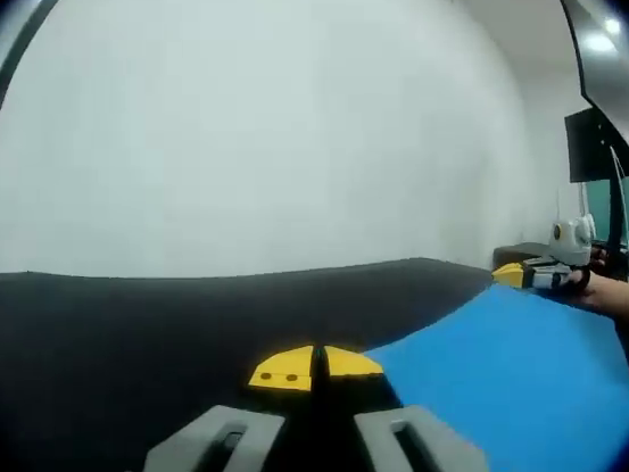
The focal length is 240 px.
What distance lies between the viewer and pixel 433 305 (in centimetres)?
29.0

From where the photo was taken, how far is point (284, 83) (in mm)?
429

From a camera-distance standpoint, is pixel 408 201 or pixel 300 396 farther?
pixel 408 201

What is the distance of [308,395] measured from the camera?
0.225 feet

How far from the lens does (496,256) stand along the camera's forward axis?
101.2cm

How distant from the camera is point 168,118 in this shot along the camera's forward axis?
1.109 ft

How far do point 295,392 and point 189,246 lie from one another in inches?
15.34

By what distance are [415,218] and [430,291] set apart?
353 millimetres

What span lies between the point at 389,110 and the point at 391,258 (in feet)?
1.323

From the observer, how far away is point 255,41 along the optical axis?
0.380 metres

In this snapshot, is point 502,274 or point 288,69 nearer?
point 502,274

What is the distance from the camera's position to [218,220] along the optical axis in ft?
1.350

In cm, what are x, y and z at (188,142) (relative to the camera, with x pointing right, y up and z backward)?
(-22.4, 16.7, -36.4)

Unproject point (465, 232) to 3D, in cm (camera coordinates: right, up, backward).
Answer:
(60.0, 1.6, -82.0)

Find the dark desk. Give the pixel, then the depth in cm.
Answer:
(117, 331), 16.4 cm

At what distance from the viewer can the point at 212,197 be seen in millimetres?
400

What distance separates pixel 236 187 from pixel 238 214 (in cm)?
5.1

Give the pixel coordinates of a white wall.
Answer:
(265, 115)

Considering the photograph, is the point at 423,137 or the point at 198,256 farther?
the point at 423,137
